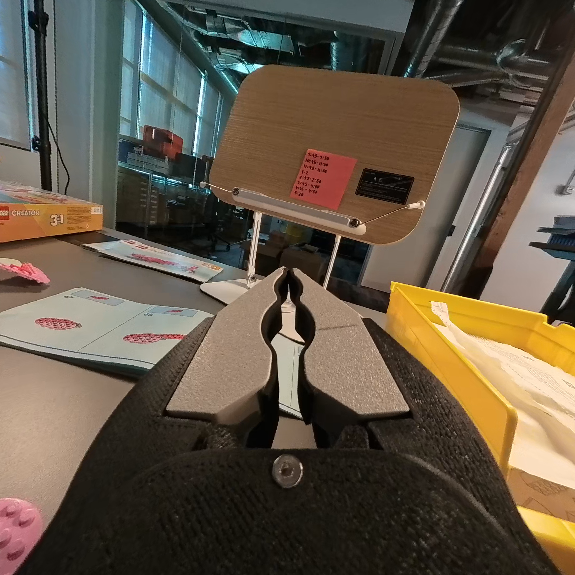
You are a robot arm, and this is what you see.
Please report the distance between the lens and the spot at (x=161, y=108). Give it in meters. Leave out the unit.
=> 4.190
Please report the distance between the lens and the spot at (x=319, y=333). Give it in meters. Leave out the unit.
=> 0.089
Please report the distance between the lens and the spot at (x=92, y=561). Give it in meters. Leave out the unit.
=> 0.039
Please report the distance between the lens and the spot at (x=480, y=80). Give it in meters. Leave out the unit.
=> 2.790
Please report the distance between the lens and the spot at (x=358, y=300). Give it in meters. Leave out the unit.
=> 3.265
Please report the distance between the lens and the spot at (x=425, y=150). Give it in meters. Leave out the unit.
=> 0.349
